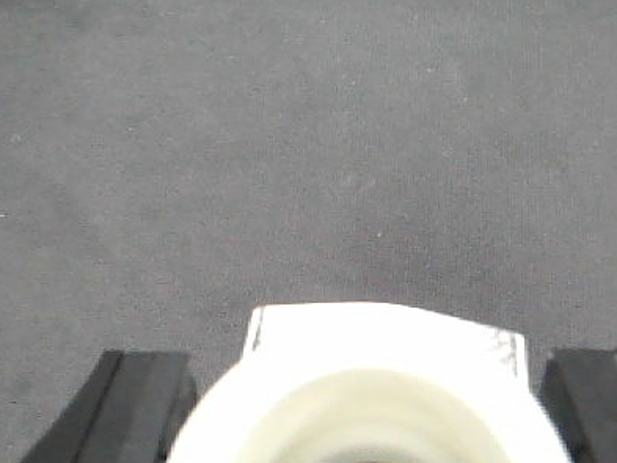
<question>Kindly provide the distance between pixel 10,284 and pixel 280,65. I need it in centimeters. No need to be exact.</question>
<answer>28cm.</answer>
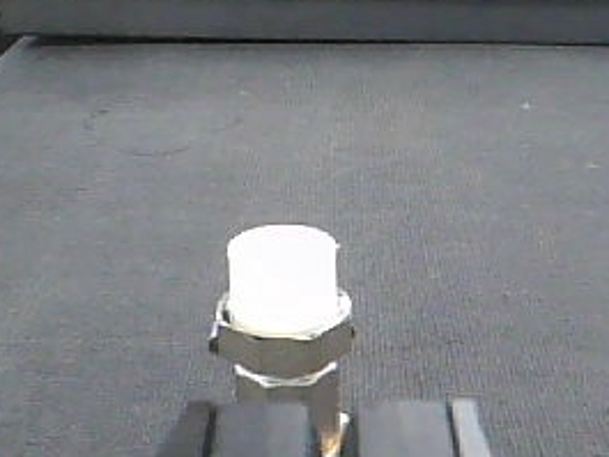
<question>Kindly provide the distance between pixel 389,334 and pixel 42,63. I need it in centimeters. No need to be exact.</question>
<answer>55cm.</answer>
